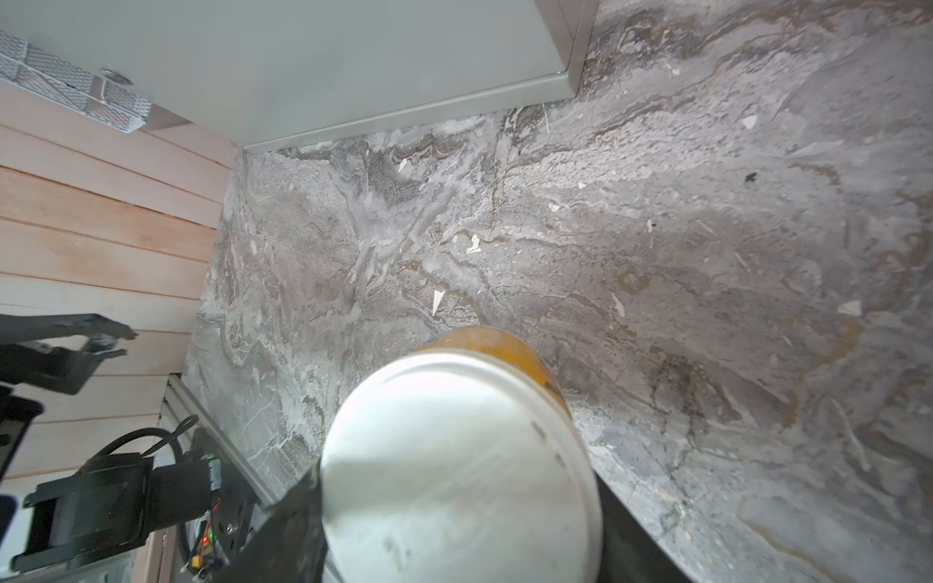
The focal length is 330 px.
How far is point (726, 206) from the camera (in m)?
0.154
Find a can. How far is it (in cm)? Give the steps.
Position in the image: (458, 480)
Endpoints: (321, 454), (586, 454)
Apparent size = 586 − 321 = 265 px
Real size ≈ 6.0 cm
Distance from the camera = focal length × real size ÷ apparent size = 330 × 6.0 ÷ 265 = 7.5 cm
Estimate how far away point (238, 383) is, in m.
0.436
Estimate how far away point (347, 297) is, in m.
0.321
